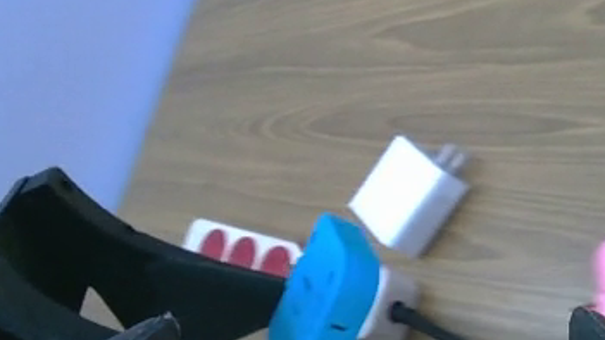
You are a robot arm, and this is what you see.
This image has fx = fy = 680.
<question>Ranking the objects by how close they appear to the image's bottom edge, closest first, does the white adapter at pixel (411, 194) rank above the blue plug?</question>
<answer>no</answer>
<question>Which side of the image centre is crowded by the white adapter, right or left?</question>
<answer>right</answer>
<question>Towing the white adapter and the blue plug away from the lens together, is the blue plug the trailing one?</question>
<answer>yes</answer>
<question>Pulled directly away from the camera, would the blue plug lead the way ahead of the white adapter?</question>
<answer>no</answer>
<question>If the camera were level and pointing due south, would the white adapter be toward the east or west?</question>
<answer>west</answer>
